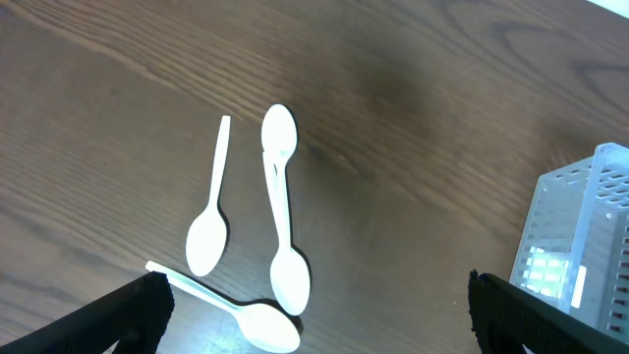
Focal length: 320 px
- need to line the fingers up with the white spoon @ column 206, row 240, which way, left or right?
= left
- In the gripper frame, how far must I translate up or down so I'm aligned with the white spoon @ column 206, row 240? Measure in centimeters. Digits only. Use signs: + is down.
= 12.7
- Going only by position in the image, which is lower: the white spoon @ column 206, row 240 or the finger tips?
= the finger tips
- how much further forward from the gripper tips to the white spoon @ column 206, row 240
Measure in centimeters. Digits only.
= 19.1
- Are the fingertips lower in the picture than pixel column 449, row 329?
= no
